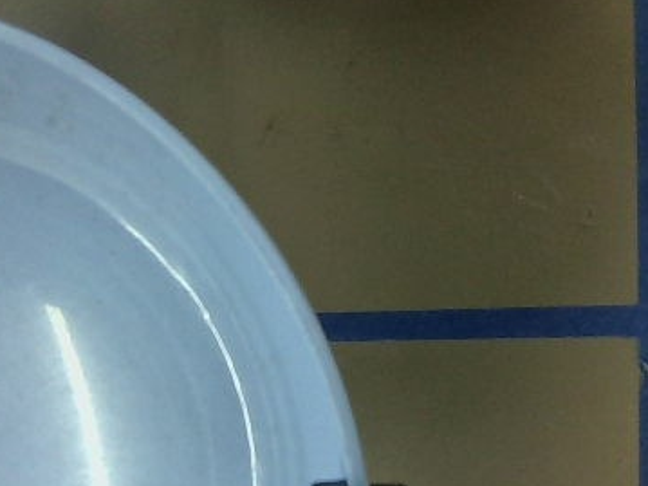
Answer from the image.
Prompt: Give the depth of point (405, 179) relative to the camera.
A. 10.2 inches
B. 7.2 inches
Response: A.

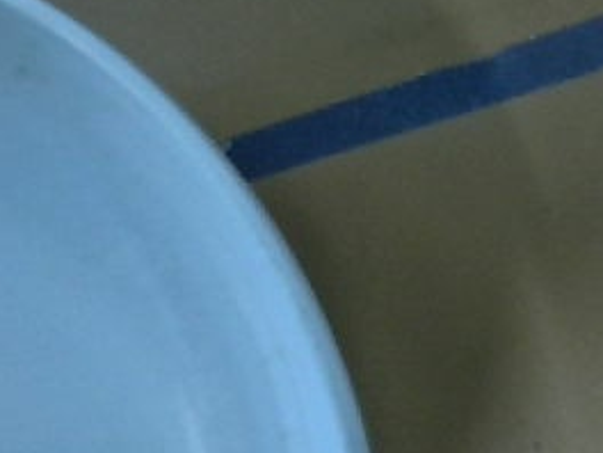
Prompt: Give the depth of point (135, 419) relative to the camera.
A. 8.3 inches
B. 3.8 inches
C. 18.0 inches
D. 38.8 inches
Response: A.

